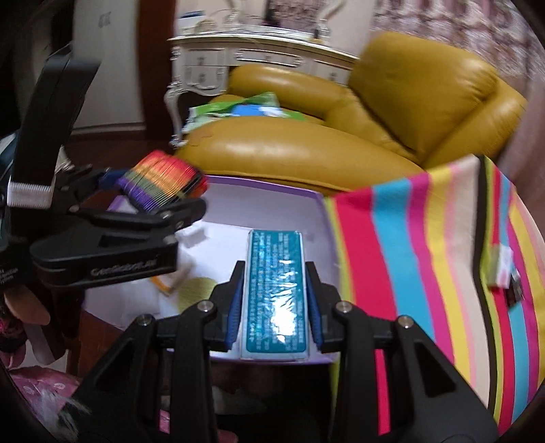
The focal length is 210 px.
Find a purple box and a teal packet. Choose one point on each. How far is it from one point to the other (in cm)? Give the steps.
Purple box: at (320, 204), depth ≈ 30.1 cm
Teal packet: at (274, 290), depth ≈ 9.6 cm
Offset across the image ≈ 8.2 cm
Depth offset = 30.1 − 9.6 = 20.5 cm
Straight-line distance = √(offset across the image² + depth offset²) = √(8.2² + 20.5²) = 22.1 cm
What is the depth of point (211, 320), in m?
0.073
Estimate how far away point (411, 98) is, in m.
0.409
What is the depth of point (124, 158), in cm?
121.0
